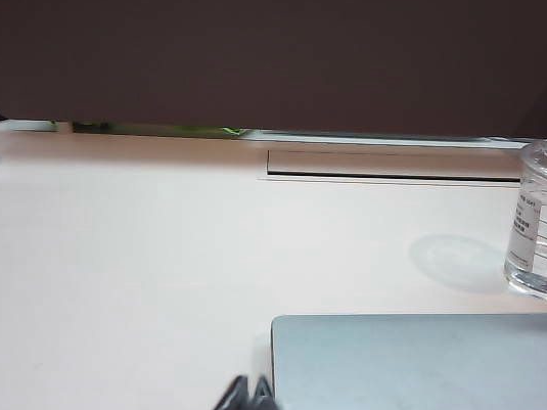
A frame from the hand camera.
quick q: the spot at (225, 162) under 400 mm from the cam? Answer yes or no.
no
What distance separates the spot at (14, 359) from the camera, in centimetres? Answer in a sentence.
The range from the camera to the spot at (14, 359) is 32.6 cm.
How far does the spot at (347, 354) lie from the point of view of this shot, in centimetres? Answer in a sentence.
In camera coordinates, the spot at (347, 354) has a depth of 31.1 cm.
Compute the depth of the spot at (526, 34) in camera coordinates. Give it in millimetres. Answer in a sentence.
In camera coordinates, the spot at (526, 34) has a depth of 646 mm.
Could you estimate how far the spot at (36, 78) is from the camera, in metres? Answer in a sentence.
Seen from the camera, the spot at (36, 78) lies at a depth of 0.679 m.
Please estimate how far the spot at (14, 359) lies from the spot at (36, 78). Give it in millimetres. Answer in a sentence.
As the crow flies, the spot at (14, 359) to the spot at (36, 78) is 480 mm.
